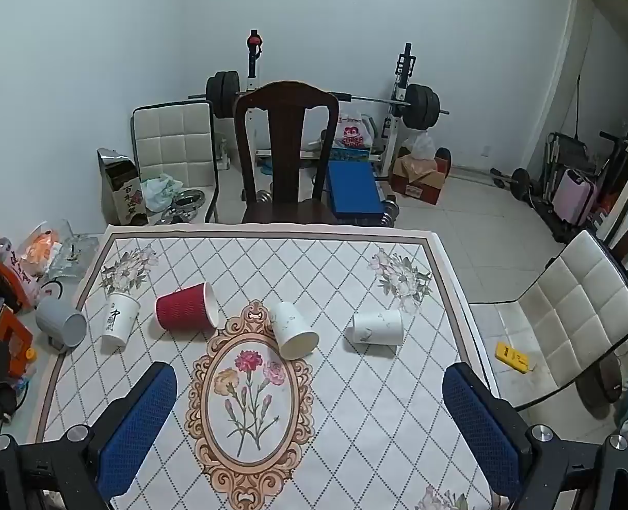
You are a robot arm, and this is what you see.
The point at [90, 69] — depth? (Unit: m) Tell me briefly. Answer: In this image, the depth of the point at [90, 69] is roughly 0.817 m.
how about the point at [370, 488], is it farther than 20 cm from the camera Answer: yes
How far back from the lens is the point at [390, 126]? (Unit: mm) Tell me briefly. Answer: In camera coordinates, the point at [390, 126] has a depth of 2148 mm.
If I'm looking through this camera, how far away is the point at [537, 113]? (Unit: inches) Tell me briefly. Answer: The point at [537, 113] is at a depth of 86.6 in.
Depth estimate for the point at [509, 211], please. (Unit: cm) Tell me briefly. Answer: Along the camera's viewing axis, the point at [509, 211] is 237.9 cm out.
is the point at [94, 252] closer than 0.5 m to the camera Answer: no
